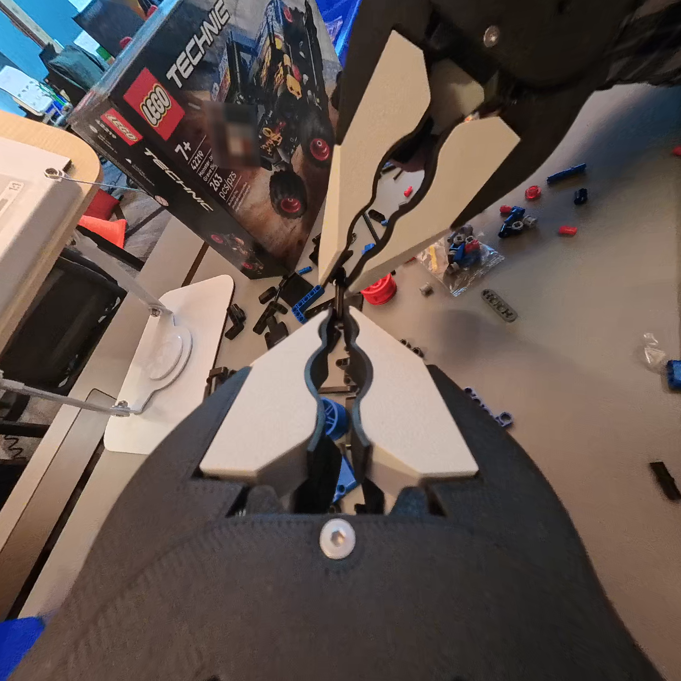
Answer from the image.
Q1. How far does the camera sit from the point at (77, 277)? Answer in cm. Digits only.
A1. 107.1

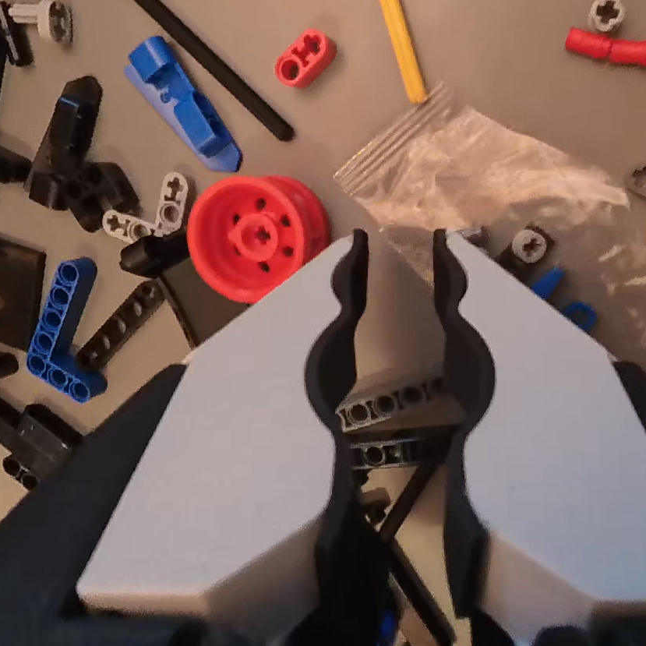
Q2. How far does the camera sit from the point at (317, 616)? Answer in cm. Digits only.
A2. 18.0

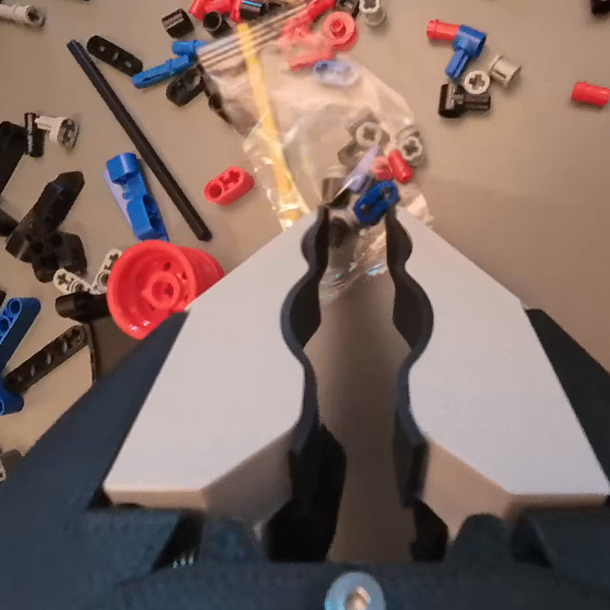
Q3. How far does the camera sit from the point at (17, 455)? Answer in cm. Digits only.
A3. 19.9

